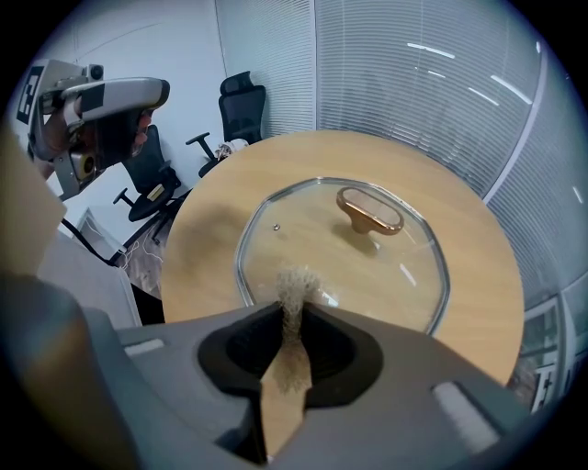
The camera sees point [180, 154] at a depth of 48.1 inches.
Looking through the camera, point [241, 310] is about 3.2 inches away.
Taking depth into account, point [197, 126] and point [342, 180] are 74.3 inches apart.
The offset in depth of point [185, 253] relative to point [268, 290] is 1.4 inches.
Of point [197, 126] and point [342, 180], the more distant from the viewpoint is point [197, 126].
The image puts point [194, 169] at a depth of 56.4 inches.
